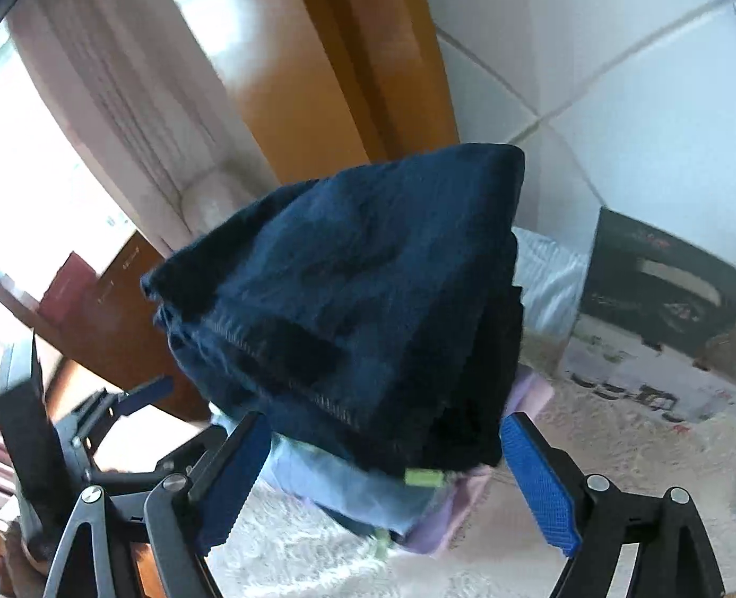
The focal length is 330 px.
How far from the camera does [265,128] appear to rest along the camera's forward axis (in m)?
0.569

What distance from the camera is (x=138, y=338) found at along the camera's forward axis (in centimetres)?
110.5

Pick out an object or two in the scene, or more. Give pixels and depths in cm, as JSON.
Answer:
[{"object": "printed box", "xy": [663, 316], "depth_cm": 19.9}]

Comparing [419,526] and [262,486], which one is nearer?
[419,526]

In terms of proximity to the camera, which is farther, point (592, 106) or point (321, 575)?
point (592, 106)

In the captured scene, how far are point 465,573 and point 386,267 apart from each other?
0.319 metres

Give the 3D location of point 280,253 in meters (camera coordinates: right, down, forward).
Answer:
(-0.055, -0.029, 0.199)

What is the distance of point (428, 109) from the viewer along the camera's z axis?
41.6cm

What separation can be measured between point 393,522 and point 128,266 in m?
1.279

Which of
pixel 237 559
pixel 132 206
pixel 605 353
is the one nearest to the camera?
pixel 605 353

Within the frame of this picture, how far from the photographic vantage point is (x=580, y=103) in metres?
0.347

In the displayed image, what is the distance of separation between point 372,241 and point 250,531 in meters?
0.399

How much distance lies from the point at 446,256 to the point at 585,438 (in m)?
0.294

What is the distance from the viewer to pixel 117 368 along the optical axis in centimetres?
103.8

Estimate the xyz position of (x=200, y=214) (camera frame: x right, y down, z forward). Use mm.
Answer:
(-579, -299, 1001)

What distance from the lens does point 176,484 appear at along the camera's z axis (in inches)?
2.40

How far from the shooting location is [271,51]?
403 millimetres

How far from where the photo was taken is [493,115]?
46.3 centimetres
